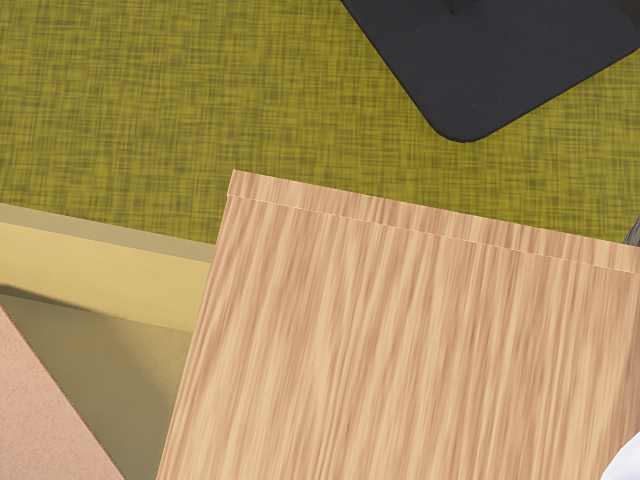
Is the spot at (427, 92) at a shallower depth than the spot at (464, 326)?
no

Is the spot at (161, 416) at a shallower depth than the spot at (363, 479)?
no

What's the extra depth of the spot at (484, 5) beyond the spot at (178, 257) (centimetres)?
33.7

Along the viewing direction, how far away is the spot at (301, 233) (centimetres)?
46.9

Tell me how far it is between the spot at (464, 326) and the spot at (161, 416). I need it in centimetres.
19.1

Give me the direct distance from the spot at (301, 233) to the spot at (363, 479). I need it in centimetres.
9.3

